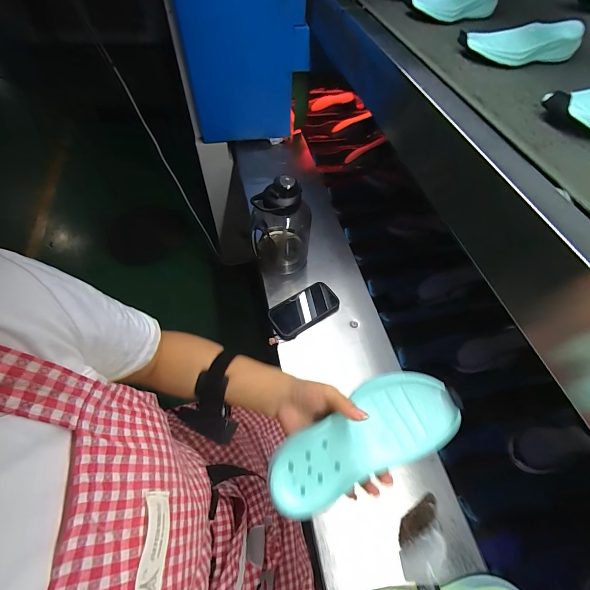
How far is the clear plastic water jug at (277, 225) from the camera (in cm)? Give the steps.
Opposite edges: (281, 175), (281, 275)
Physical size: about 22.3 cm
Size in the image = 275 - 175 = 100 px
Focal length: about 310 px
Distance = focal length * physical size / size in the image = 310 * 22.3 / 100 = 69.1 cm
